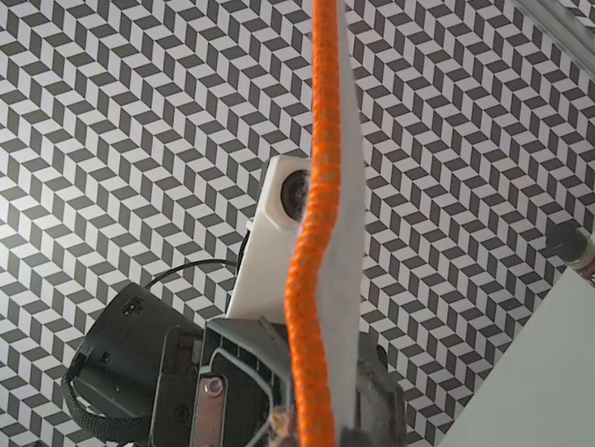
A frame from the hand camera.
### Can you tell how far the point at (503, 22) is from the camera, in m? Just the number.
0.681

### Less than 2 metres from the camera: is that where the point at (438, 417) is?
yes

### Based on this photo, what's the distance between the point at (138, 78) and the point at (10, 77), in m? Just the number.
0.160

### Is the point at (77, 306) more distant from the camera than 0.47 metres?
yes

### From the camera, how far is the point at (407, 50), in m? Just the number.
0.671

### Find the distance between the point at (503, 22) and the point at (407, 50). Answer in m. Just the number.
0.147

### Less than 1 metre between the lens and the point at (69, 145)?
yes

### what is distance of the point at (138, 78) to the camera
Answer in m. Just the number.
0.621

